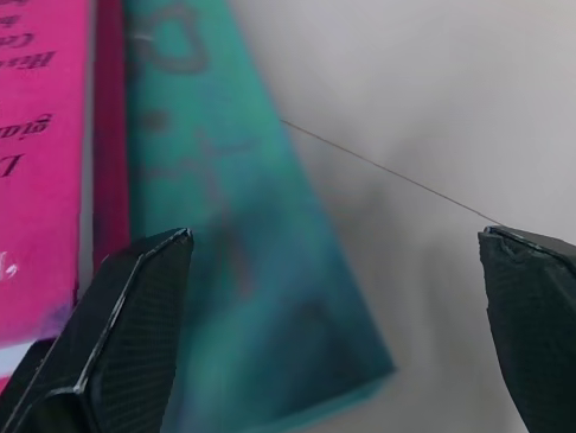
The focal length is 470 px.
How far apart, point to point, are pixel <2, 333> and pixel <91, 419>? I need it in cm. 2.4 cm.
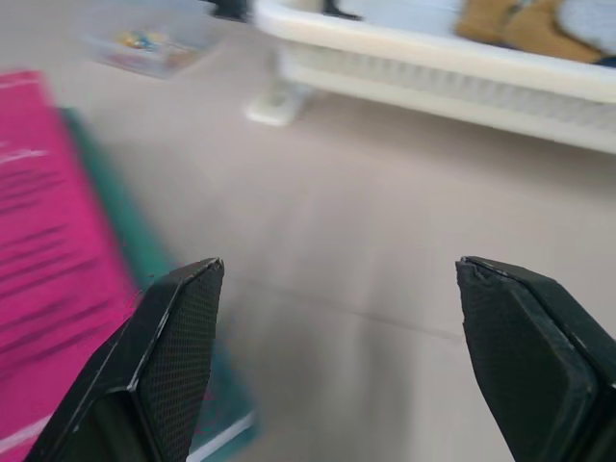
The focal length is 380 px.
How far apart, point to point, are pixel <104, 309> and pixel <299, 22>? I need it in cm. 18.7 cm.
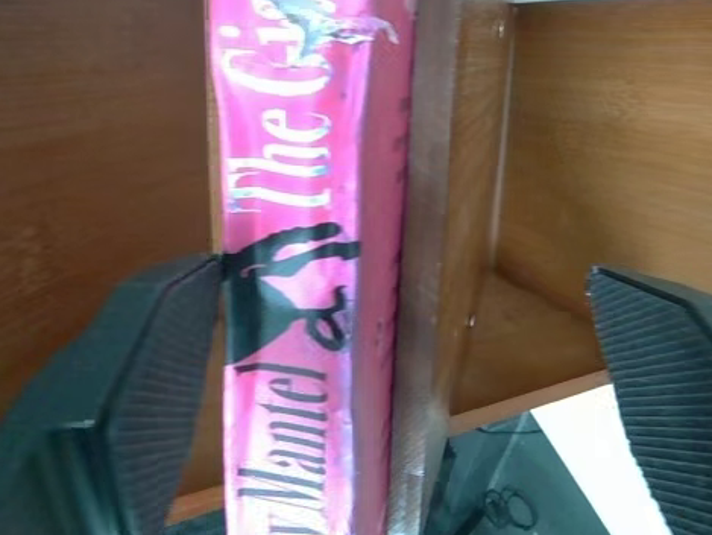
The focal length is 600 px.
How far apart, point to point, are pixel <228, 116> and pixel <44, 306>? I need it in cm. 15.1 cm.
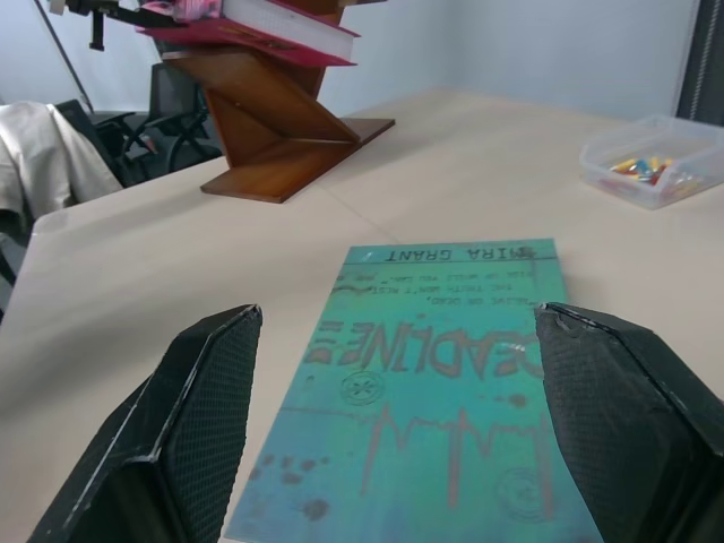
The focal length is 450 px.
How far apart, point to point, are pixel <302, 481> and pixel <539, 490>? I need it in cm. 10.6 cm.
